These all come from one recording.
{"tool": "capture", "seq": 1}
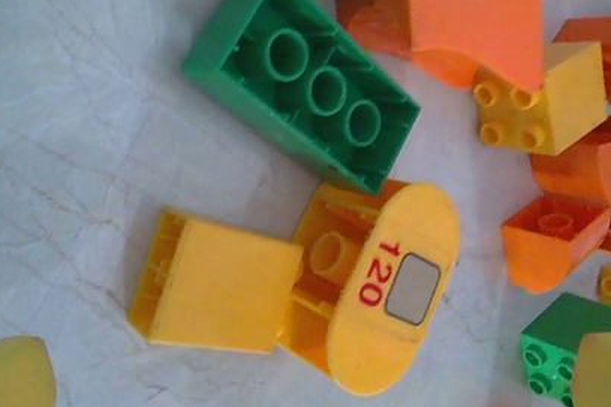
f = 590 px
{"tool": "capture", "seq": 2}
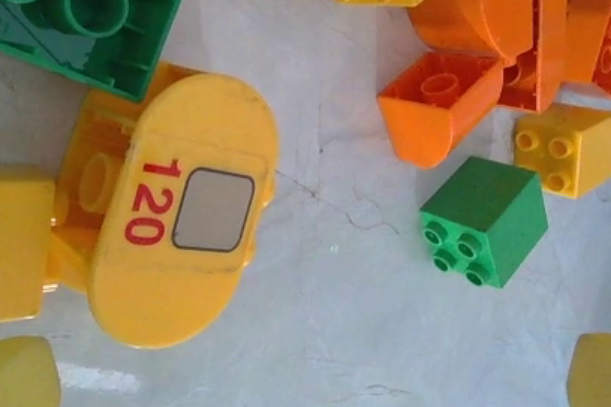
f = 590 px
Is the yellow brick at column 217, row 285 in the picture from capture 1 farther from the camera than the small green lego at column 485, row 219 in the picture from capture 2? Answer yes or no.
No

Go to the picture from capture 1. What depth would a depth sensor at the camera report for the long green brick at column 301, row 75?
Approximately 6.2 in

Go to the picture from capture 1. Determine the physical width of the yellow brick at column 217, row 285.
Approximately 1.6 in

